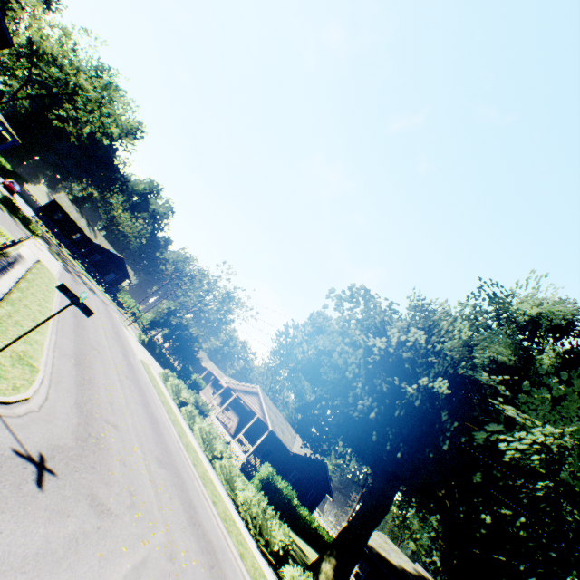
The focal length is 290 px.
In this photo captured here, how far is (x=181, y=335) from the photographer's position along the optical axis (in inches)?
1654

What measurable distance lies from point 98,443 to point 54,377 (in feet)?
9.28

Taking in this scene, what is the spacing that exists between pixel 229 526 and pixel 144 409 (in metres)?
7.16

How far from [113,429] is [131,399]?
5177mm

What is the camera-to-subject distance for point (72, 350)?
13.0 metres

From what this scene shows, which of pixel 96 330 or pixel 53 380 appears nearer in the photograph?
pixel 53 380

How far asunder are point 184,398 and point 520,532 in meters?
22.6

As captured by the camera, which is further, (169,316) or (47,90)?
(47,90)

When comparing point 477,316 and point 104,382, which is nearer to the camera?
point 104,382

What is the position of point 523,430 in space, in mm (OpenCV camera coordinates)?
(11963, 7178, 14867)

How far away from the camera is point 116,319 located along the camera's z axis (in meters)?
35.7

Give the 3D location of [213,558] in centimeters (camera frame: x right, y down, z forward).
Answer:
(-241, 846, 913)

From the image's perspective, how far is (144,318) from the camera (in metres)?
60.6

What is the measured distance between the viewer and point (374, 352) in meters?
14.6

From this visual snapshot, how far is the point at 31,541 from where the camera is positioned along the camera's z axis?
4.45 m

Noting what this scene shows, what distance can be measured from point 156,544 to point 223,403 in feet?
119

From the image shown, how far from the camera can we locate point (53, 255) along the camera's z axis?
31.2 m

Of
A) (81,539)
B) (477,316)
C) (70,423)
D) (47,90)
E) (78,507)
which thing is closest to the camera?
(81,539)

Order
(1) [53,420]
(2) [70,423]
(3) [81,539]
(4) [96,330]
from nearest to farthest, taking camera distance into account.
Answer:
(3) [81,539] < (1) [53,420] < (2) [70,423] < (4) [96,330]

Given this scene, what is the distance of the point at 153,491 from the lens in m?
9.14

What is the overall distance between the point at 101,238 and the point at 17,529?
7318cm

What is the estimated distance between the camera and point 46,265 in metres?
23.5

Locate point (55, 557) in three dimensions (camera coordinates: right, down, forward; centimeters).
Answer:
(-370, 423, 459)
